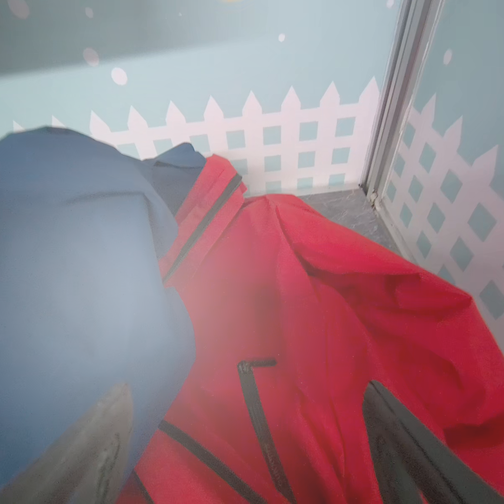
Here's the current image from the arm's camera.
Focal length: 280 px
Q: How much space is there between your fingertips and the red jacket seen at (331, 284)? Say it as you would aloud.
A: twenty-three centimetres
